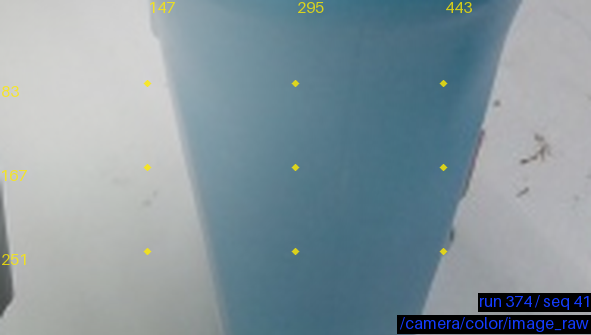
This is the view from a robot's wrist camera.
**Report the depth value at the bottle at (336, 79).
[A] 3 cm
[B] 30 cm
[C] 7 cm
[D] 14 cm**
C

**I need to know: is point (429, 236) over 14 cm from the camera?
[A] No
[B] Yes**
A

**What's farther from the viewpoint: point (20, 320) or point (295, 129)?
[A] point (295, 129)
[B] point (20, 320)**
B

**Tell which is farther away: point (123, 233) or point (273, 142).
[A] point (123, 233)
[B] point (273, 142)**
A

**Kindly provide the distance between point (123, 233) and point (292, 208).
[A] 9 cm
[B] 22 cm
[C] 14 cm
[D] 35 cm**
C

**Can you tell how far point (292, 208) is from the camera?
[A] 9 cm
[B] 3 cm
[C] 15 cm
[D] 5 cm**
A

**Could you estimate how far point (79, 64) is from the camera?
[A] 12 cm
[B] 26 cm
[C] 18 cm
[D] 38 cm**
B

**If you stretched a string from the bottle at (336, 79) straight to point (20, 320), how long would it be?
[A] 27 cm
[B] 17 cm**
B

